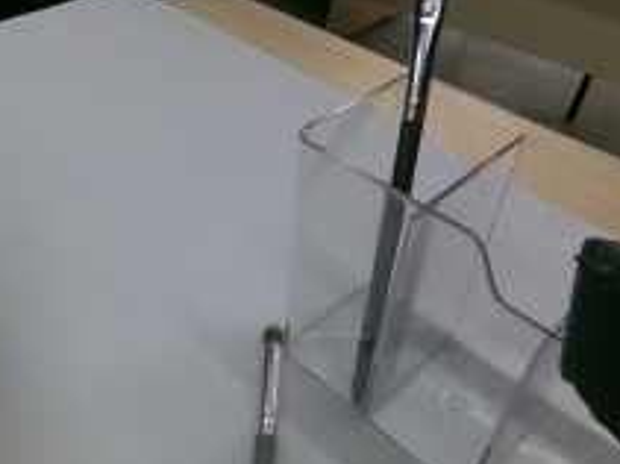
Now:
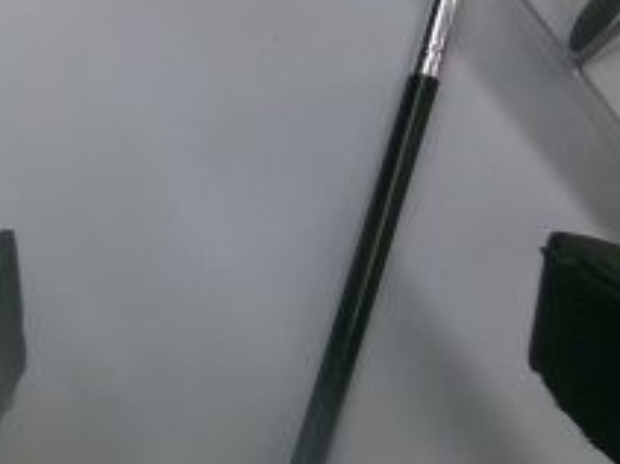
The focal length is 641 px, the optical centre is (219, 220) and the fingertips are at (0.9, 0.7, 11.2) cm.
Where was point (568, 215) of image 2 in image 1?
out of view
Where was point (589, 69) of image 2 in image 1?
[372, 418]
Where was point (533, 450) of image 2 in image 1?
out of view
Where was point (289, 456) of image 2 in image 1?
out of view
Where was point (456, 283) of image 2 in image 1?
out of view
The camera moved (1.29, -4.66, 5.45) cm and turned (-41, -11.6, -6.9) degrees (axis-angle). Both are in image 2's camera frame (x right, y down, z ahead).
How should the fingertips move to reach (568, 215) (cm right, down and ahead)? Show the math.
In image 1: out of view, so can't triangulate
Estimated depth ≈ 14.9 cm
Right of the camera = (x − centre x) × depth / focal length = (568 − 219) × 14.9 / 641 = 8.1 cm
Down from the camera = (y − centre y) × depth / focal length = (215 − 220) × 14.9 / 641 = -0.1 cm
Offset = (right, down, depth) − fingertips = (8.1, -0.1, 14.9) − (0.9, 0.7, 11.2) = (7.2, -0.8, 3.7) cm
Between the fingers? no
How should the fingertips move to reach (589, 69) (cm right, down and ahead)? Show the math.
In image 1: (372, 418)
Lens distortion: small
Without the rotation = (372, 418) rotated by (41, 11.6, 6.9) degrees = (534, -38)
Shift in y = -38 − 69 = -107 px
Pixels from centre = -38 − 220 = -258 px
Depth = (focal length × move down − pixels from centre × move ahead) / shift = (641 × (-4.66) − (-258) × 5.45) / (-107) = (-2987.06 − (-1406.1)) / (-107) = -1580.96 / (-107) = 14.8 cm
Right of the camera = (x − centre x) × depth / focal length = (589 − 219) × 14.8 / 641 = 8.5 cm
Down from the camera = (y − centre y) × depth / focal length = (69 − 220) × 14.8 / 641 = -3.5 cm
Offset = (right, down, depth) − fingertips = (8.5, -3.5, 14.8) − (0.9, 0.7, 11.2) = (7.6, -4.2, 3.6) cm
Between the fingers? no
